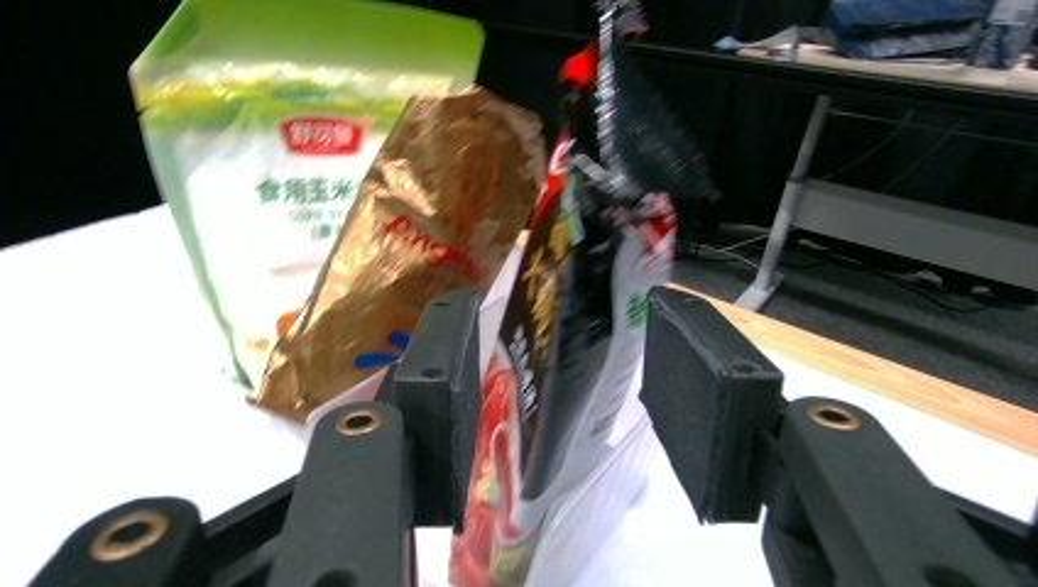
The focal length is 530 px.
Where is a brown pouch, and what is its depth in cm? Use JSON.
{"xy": [436, 216], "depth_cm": 23.6}
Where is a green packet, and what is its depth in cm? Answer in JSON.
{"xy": [275, 81], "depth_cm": 25.1}
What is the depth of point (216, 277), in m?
0.262
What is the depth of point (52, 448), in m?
0.273
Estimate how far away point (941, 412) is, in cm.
34.5
